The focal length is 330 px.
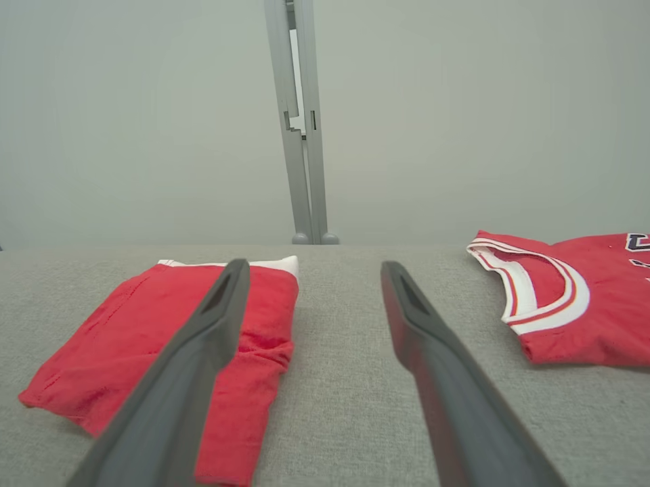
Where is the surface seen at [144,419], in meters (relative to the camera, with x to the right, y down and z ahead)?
(-0.032, 0.032, 0.057)

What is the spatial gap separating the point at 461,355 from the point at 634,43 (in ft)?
2.405

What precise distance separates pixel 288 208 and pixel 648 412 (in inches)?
25.04

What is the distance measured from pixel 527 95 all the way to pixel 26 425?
2.543 ft

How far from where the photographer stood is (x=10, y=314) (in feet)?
1.111

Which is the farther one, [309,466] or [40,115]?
[40,115]

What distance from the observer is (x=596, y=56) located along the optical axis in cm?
54.8

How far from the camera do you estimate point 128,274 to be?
40.1cm

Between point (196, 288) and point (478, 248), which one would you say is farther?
point (478, 248)

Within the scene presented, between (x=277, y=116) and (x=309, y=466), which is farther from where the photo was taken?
(x=277, y=116)

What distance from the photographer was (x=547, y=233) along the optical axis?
0.700m

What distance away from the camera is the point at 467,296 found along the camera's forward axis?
0.327 m

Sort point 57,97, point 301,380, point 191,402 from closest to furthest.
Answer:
1. point 191,402
2. point 301,380
3. point 57,97

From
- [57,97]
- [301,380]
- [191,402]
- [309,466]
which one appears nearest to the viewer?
[191,402]

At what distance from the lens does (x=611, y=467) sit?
0.616ft

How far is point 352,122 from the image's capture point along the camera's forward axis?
0.646 metres

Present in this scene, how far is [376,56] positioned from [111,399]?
2.025ft

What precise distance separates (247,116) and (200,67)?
0.126 metres

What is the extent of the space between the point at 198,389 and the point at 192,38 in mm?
717

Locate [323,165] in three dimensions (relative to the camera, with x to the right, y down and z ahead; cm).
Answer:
(-0.5, -16.1, 69.3)

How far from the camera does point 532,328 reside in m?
0.255

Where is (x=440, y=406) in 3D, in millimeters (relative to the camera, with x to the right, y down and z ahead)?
(22, 32, 66)

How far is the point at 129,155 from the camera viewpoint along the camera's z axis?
73.8 centimetres
